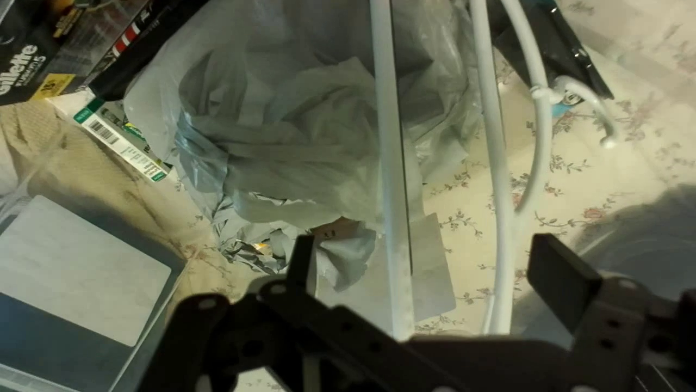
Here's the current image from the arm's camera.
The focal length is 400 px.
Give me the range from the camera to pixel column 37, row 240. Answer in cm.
Estimated at 38.1 cm.
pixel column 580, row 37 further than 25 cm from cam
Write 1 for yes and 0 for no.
1
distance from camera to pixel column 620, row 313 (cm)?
The camera is 9.7 cm from pixel column 620, row 313.
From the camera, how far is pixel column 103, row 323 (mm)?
Depth: 399 mm.
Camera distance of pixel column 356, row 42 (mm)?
Somewhere near 267 mm.
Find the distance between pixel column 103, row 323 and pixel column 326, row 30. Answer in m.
Approximately 0.357 m.
